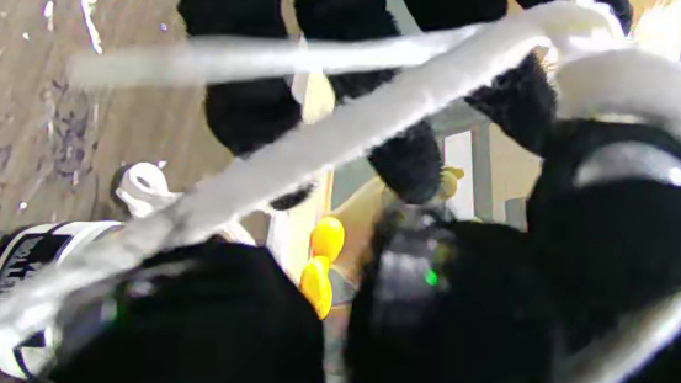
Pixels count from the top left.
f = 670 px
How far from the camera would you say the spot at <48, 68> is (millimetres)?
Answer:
340 mm
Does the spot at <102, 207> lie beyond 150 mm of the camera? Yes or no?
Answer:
yes
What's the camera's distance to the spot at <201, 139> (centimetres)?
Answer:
53 cm
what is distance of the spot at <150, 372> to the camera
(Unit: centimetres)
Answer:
8 cm
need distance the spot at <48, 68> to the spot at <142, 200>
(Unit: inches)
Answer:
4 in
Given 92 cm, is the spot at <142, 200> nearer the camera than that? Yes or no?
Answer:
yes
